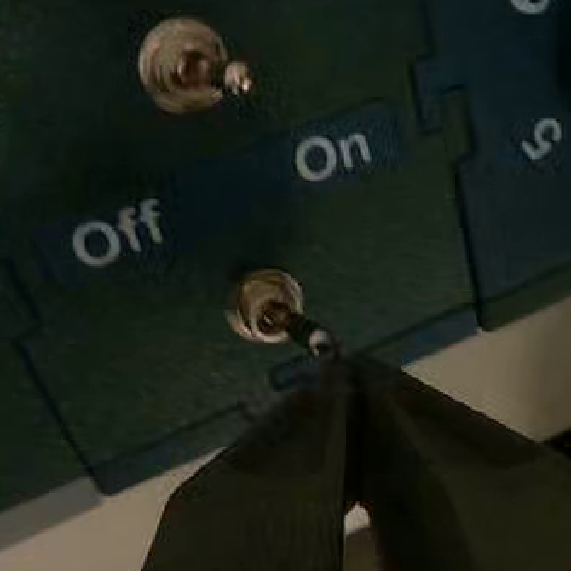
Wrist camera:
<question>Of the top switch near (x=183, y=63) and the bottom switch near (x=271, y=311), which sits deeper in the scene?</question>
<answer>bottom switch</answer>
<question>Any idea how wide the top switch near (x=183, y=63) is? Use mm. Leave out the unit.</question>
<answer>17</answer>
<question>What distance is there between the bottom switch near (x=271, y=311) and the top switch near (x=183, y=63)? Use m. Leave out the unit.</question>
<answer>0.055</answer>
